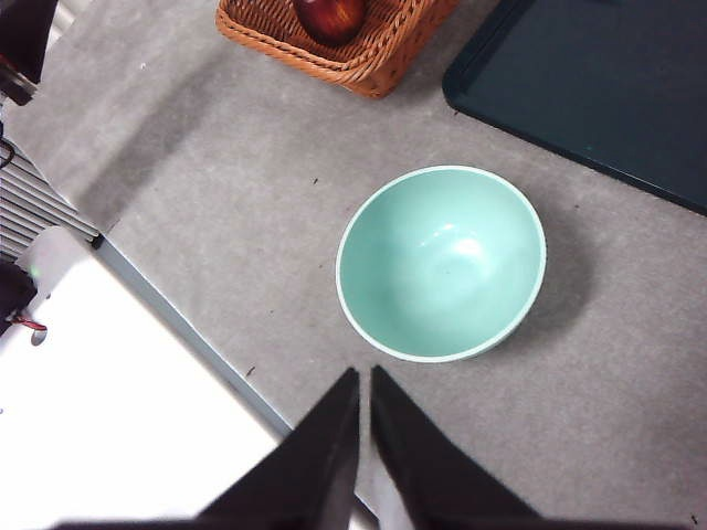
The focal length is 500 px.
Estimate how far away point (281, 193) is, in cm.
41.4
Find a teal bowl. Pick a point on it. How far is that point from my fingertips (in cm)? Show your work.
Where the fingertips would meet: at (366, 383), depth ≈ 12.3 cm
Teal bowl: at (440, 258), depth ≈ 33.6 cm
Forward = object depth - fingertip depth = 33.6 - 12.3 = 21.3 cm
Right of the fingertips ≈ 5.2 cm
Down from the fingertips ≈ -3.3 cm
Straight-line distance = √(forward² + right² + down²) = √(21.3² + 5.2² + (-3.3)²) = 22.2 cm
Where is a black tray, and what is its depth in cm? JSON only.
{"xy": [598, 82], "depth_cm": 34.5}
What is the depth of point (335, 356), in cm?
34.1
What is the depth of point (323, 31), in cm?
42.6
